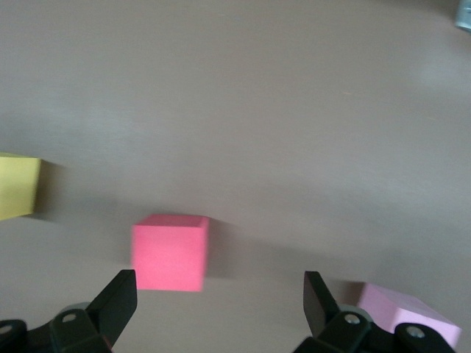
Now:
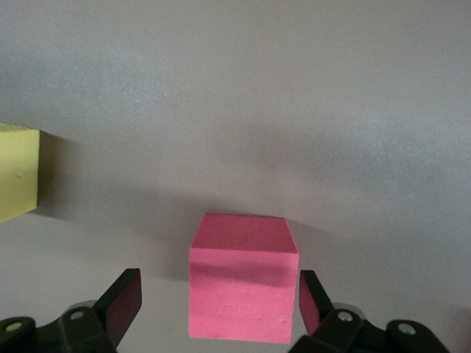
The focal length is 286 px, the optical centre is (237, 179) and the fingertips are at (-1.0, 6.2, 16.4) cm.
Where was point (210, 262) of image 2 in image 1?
[145, 235]
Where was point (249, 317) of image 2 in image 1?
[172, 273]
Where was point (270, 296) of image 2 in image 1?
[186, 258]
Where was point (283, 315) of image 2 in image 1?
[196, 271]
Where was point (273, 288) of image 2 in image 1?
[188, 252]
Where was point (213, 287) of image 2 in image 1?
[147, 252]
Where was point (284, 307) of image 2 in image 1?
[196, 266]
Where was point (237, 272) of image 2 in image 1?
[163, 241]
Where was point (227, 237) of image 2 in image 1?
[159, 222]
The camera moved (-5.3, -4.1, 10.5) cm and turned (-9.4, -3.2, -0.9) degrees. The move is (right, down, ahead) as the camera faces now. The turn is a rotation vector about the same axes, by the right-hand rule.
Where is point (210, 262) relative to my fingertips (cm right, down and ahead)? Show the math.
Match in image 1: (145, 235)
Lens distortion: small
Corrected for the turn = (145, 235) rotated by (9.4, 3.2, 0.9) degrees = (163, 186)
Disparity in y = 186 - 262 = -76 px
Pixels from centre = 186 - 179 = 7 px
Depth = (focal length * move down - pixels from centre * move ahead) / disparity = (286 * (-4.1) - 7 * 10.5) / (-76) = (-1172.6 - 73.5) / (-76) = -1246.1 / (-76) = 16.4 cm
Right of the camera = (x - centre x) * depth / focal length = (210 - 237) * 16.4 / 286 = -1.5 cm
Down from the camera = (y - centre y) * depth / focal length = (262 - 179) * 16.4 / 286 = 4.8 cm
From the fingertips = (right, down, depth) - fingertips = (-1.5, 4.8, 16.4) - (-1.0, 6.2, 16.4) = (-0.5, -1.4, 0.0) cm
Would the fingertips close on that exact spot? maybe
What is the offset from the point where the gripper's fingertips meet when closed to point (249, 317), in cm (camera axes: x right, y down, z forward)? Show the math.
Match in image 1: (172, 273)
Lens distortion: small
Corrected for the turn = (172, 273) rotated by (9.4, 3.2, 0.9) degrees = (190, 222)
Disparity in y = 222 - 317 = -95 px
Pixels from centre = 222 - 179 = 43 px
Depth = (focal length * move down - pixels from centre * move ahead) / disparity = (286 * (-4.1) - 43 * 10.5) / (-95) = (-1172.6 - 451.5) / (-95) = -1624.1 / (-95) = 17.1 cm
Right of the camera = (x - centre x) * depth / focal length = (249 - 237) * 17.1 / 286 = 0.7 cm
Down from the camera = (y - centre y) * depth / focal length = (317 - 179) * 17.1 / 286 = 8.3 cm
From the fingertips = (right, down, depth) - fingertips = (0.7, 8.3, 17.1) - (-1.0, 6.2, 16.4) = (1.7, 2.1, 0.7) cm
Would the fingertips close on that exact spot? no
